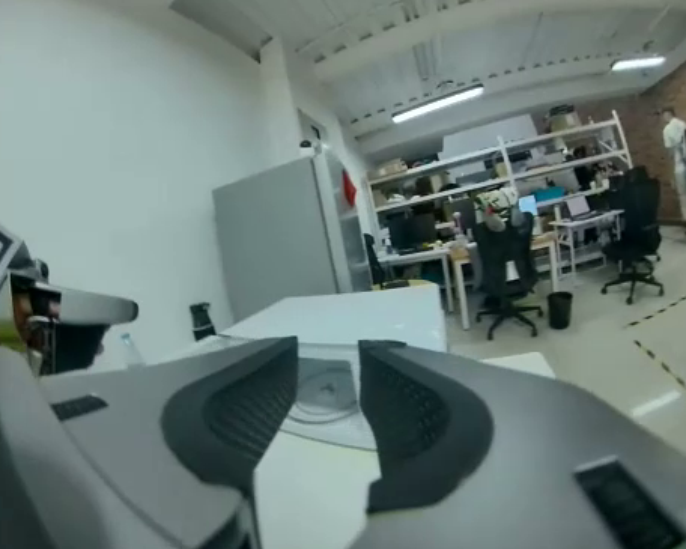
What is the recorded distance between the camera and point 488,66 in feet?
6.462

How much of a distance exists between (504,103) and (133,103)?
438.6 cm

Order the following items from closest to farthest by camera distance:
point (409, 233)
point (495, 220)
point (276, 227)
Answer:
1. point (276, 227)
2. point (495, 220)
3. point (409, 233)

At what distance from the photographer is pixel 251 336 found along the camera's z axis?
0.430 metres

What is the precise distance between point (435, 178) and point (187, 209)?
3278 millimetres

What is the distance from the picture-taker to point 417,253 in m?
2.778

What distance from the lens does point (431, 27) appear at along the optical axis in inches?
47.69

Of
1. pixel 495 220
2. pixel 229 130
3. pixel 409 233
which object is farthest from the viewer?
pixel 409 233

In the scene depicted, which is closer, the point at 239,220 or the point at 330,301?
the point at 330,301

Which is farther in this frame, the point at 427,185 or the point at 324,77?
the point at 427,185

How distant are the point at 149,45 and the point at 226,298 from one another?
4.462ft

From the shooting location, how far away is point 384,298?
0.516 m

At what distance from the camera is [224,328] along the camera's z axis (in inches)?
37.59

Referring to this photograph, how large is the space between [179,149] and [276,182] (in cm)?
52.9

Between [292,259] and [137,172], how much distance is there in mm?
709

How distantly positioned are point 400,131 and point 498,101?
168.0 centimetres

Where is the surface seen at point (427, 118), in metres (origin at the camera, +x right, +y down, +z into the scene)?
(1.436, -2.465, 3.030)

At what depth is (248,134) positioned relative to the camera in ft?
3.890

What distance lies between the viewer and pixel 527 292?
5.438 feet

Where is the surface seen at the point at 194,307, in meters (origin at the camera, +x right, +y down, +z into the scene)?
(-0.589, 0.153, 0.823)

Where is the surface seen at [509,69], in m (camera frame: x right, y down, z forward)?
(2.456, -2.717, 2.014)

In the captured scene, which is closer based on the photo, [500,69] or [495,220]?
[495,220]

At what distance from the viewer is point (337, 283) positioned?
801 mm
